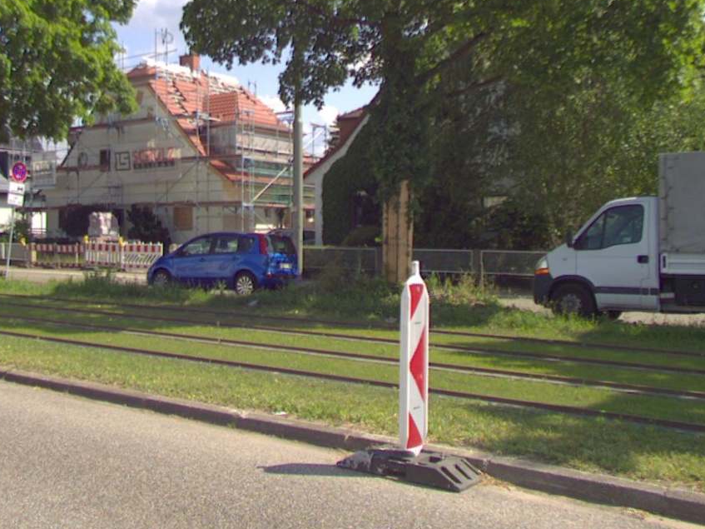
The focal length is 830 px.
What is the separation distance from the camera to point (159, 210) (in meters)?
37.7

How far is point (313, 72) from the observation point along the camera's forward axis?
21404 millimetres

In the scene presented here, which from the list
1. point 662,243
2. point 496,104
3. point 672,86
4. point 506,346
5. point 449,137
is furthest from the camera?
point 496,104

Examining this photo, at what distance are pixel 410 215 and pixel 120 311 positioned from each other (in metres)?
6.05

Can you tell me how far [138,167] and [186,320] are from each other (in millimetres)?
25170

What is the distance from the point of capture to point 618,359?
10.9 meters

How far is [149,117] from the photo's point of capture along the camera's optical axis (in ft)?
128

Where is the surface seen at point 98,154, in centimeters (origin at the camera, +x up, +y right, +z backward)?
(544, -1294, -4089)

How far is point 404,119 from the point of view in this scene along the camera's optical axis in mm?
16437

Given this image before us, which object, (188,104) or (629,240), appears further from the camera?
(188,104)

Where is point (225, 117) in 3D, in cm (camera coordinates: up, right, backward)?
(686, -611, -3931)

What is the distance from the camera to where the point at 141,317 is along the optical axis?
14682mm

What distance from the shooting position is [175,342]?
11.4 m

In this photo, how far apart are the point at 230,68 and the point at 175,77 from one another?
24182 millimetres

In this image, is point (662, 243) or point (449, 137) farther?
point (449, 137)

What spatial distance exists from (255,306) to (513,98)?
41.9 ft

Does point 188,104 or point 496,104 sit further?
point 188,104

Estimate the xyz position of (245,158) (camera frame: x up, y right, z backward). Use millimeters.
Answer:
(4779, -5011, -38332)

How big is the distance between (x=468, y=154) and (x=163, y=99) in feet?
61.9

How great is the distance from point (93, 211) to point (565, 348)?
3111cm

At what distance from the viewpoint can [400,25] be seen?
49.2ft

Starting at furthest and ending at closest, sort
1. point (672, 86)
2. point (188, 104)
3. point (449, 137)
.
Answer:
point (188, 104) → point (449, 137) → point (672, 86)

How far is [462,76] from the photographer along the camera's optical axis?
972 inches
